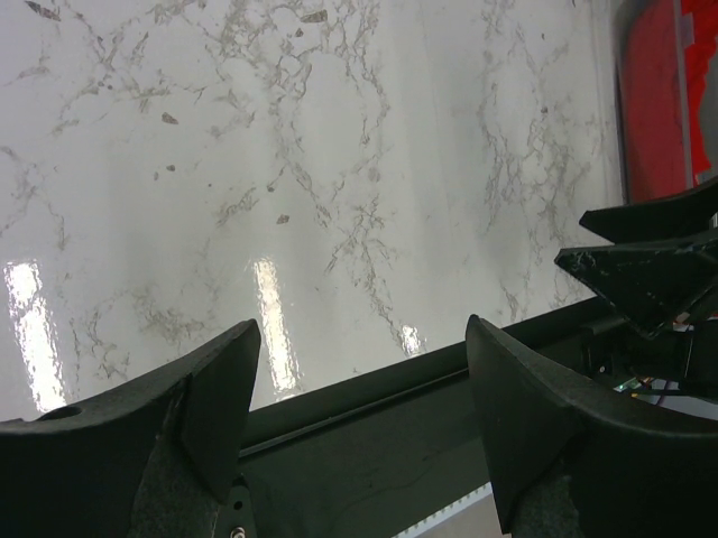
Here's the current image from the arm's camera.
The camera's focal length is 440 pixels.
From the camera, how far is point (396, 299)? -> 15.6 in
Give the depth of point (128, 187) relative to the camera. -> 11.3 in
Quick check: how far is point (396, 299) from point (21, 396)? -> 10.8 in
